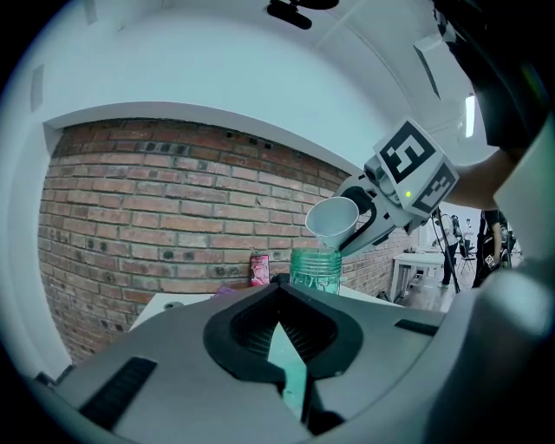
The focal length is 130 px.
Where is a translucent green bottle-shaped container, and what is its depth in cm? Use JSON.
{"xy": [315, 267], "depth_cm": 14.0}
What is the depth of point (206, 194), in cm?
47.1
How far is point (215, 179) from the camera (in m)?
0.490
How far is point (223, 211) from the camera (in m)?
0.496
